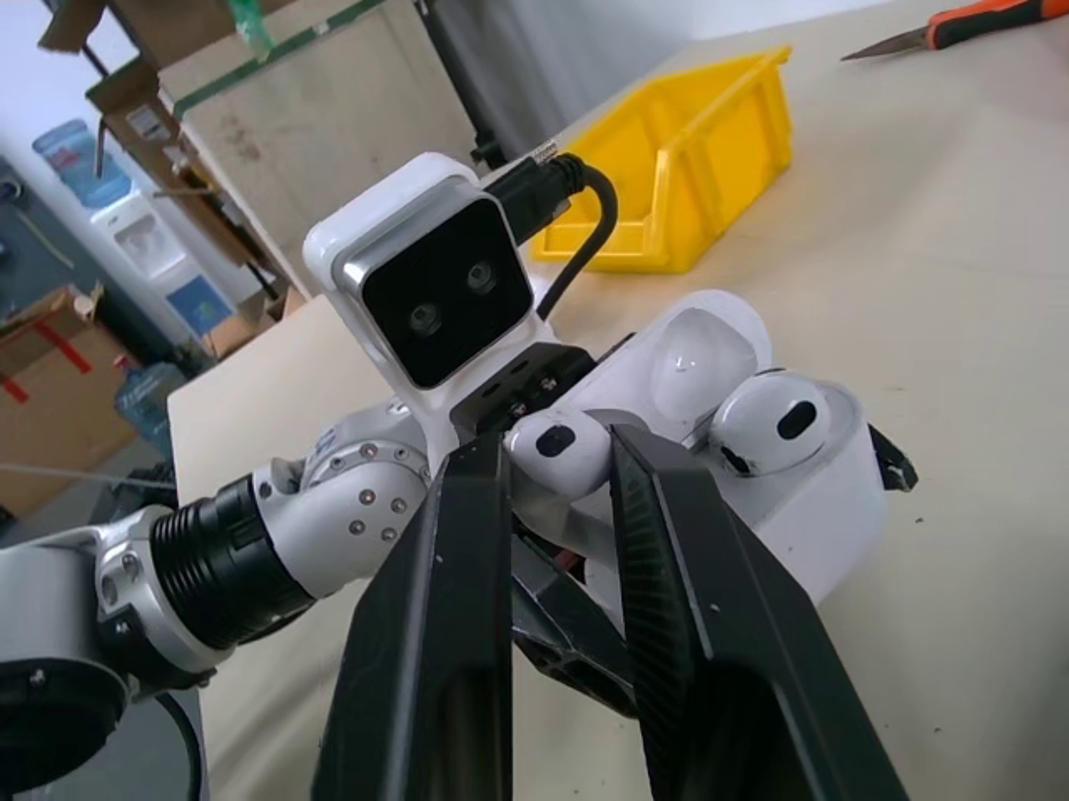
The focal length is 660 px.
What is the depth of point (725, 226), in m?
0.408
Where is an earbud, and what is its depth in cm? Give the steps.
Pixel: (774, 421)
Edge pixels: (710, 442), (827, 403)
Span in pixels = √((827 − 710)² + (442 − 403)²) = 123 px
Physical span ≈ 2.1 cm
Distance = focal length × physical span ÷ span in pixels = 660 × 2.1 ÷ 123 = 11.3 cm
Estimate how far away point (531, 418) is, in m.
0.105
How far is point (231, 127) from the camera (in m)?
0.948
